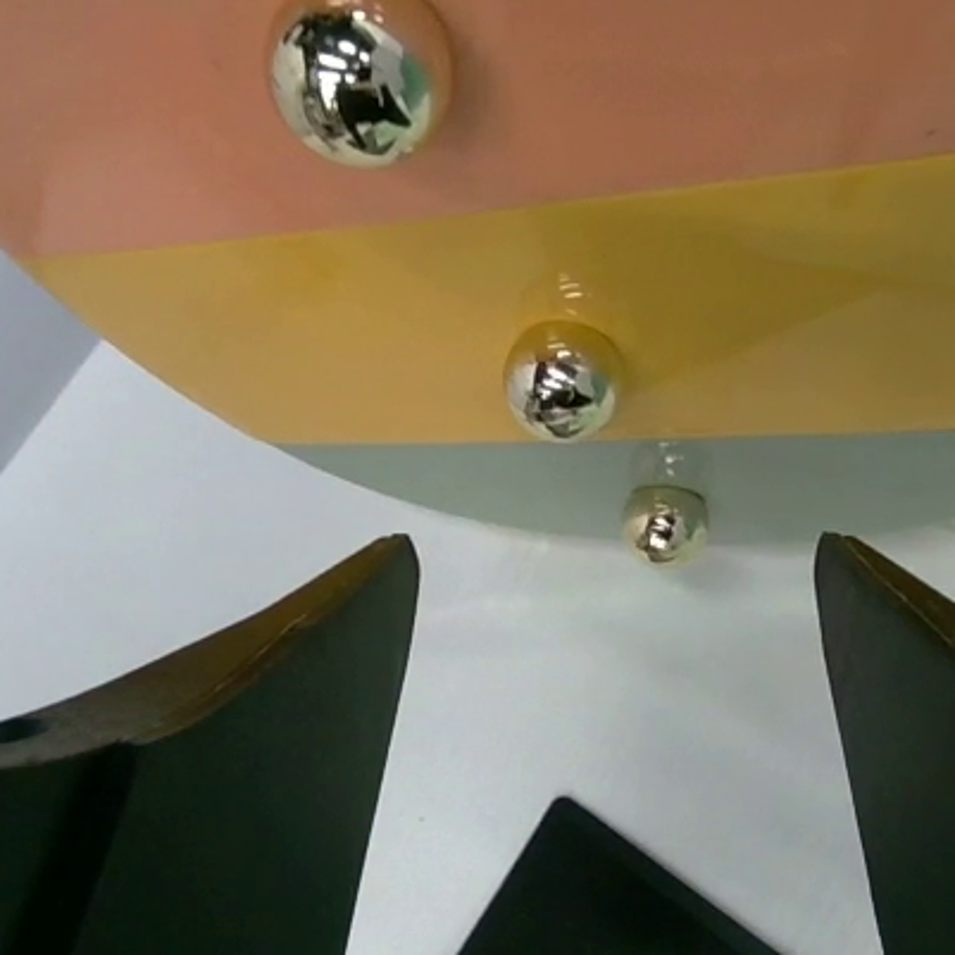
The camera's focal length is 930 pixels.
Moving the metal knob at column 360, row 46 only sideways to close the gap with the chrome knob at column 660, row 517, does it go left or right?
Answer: right
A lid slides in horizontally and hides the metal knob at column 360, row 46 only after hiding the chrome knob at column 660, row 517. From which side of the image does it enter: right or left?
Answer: right
